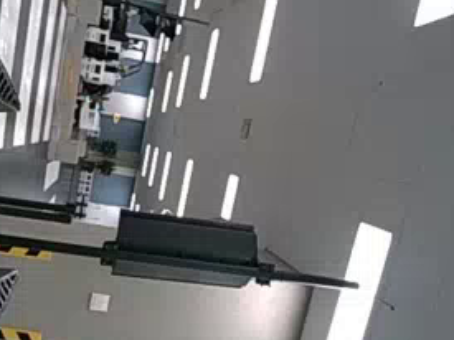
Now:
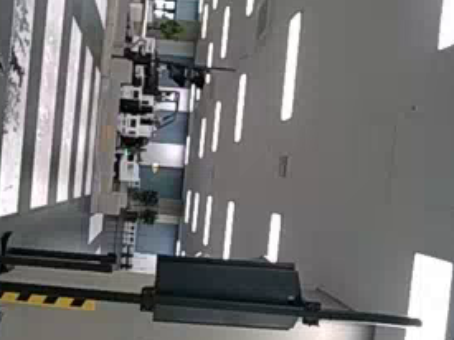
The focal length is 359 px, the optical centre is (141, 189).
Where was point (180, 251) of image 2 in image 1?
[135, 204]
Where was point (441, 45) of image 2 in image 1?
[418, 21]
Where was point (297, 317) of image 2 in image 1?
[251, 277]
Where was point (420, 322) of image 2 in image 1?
[357, 285]
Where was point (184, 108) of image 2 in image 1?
[150, 58]
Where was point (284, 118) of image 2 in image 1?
[253, 79]
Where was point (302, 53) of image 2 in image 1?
[279, 14]
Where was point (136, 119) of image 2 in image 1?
[100, 65]
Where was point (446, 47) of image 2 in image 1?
[423, 24]
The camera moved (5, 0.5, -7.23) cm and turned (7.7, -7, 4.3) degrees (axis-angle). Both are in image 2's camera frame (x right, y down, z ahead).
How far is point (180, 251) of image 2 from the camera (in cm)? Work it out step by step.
Match in image 1: (135, 204)
Lens distortion: small
With the camera's turn undone = (135, 204) rotated by (-7.7, 7, -4.3) degrees = (182, 252)
Parallax in x = 182 − 180 = 2 px, too small to triangulate
Depth by eye ≈ 1158.1 cm
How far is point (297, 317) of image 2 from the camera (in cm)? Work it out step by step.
Match in image 1: (251, 277)
Lens distortion: small
With the camera's turn undone = (251, 277) rotated by (-7.7, 7, -4.3) degrees = (316, 325)
Parallax in x = 316 − 297 = 19 px
Pixels from centre = 316 − 141 = 175 px
Depth = (focal length × move right − pixels from centre × move ahead) ÷ parallax = (359 × 5 − 175 × (-7.23)) ÷ 19 = (1795 − (-1265.25)) ÷ 19 = 3060.25 ÷ 19 = 161.1 cm
